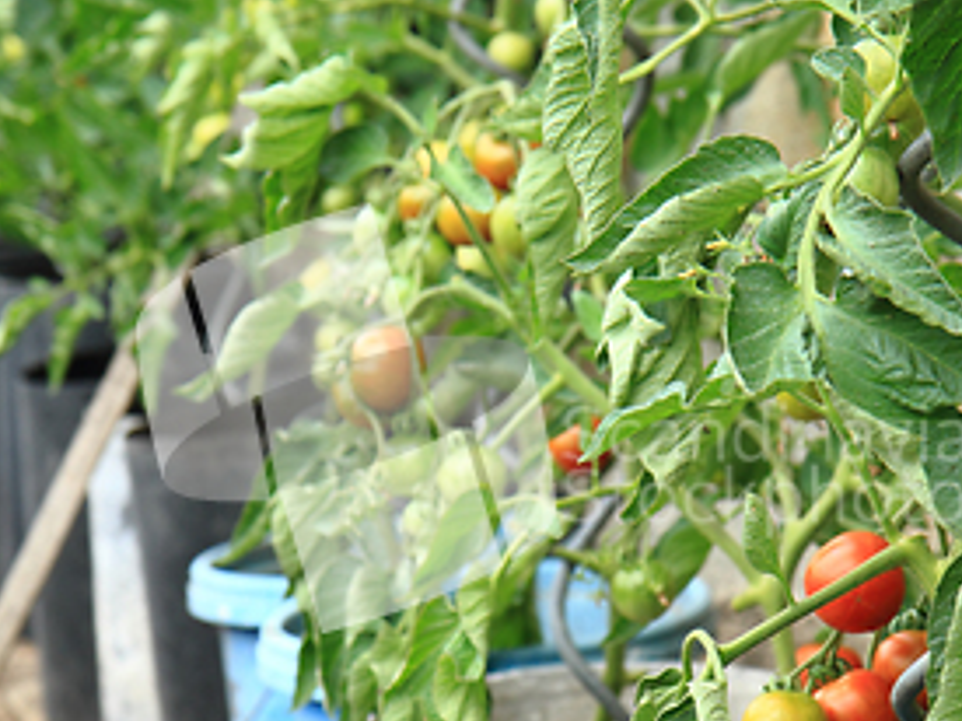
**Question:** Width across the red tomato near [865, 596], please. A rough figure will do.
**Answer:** 4 cm

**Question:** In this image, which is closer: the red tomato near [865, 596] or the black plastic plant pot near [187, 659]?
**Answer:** It looks like the red tomato is nearer.

